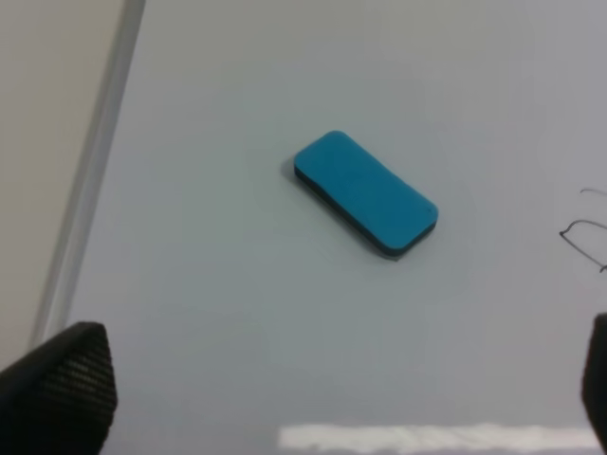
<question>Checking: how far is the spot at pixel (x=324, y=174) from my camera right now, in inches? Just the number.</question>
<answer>15.6</answer>
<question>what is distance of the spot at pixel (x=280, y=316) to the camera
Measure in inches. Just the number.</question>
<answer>14.0</answer>
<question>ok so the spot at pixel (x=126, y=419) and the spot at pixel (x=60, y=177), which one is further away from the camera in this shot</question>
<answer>spot at pixel (x=60, y=177)</answer>
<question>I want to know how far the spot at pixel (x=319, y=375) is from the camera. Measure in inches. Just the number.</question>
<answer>13.3</answer>
